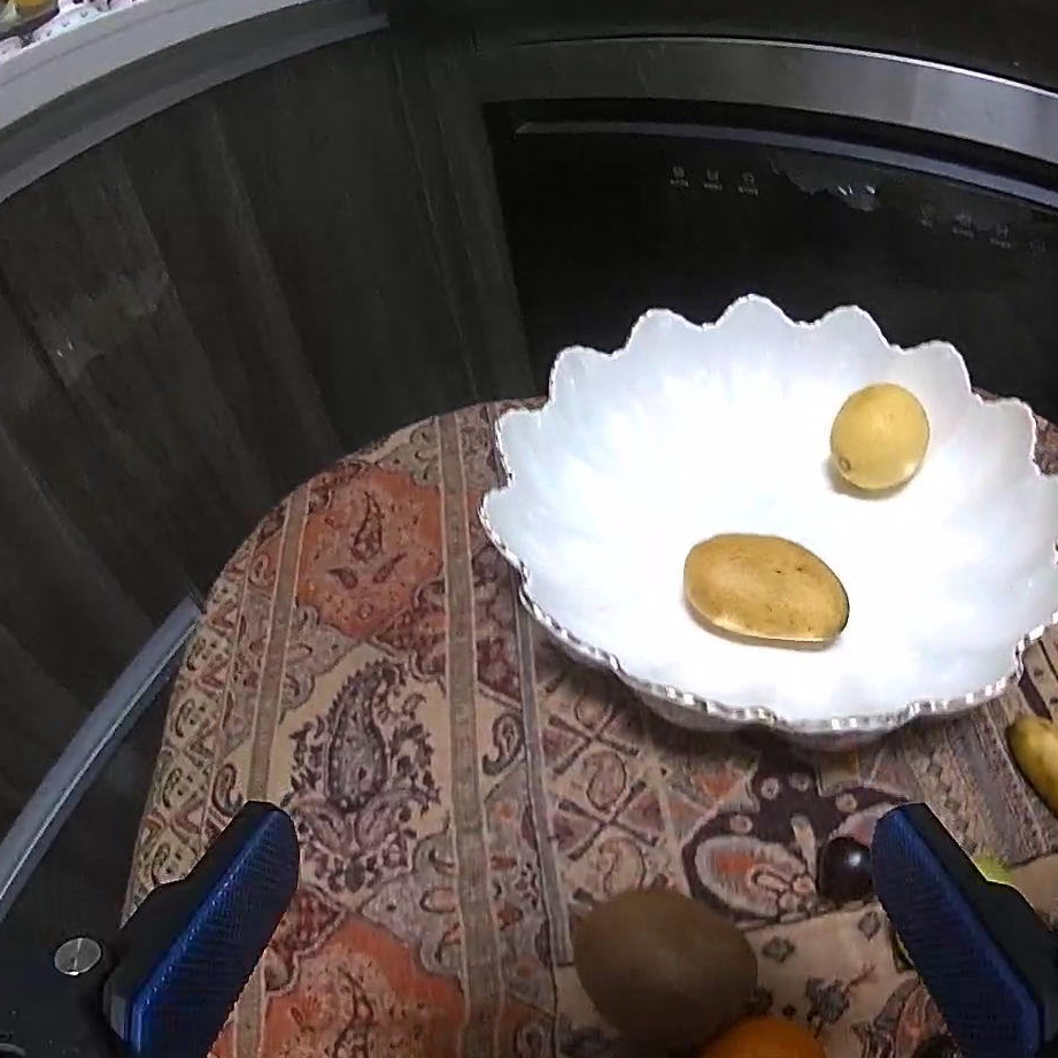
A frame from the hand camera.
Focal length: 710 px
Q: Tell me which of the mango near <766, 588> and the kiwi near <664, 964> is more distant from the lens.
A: The mango
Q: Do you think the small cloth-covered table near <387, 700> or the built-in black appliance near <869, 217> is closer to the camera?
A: The small cloth-covered table
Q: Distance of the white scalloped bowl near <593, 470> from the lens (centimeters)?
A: About 37.1 centimeters
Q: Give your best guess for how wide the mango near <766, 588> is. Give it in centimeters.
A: About 5.0 centimeters
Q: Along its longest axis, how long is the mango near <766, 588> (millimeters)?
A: About 75 millimeters
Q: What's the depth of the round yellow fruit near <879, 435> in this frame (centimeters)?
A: About 33.8 centimeters
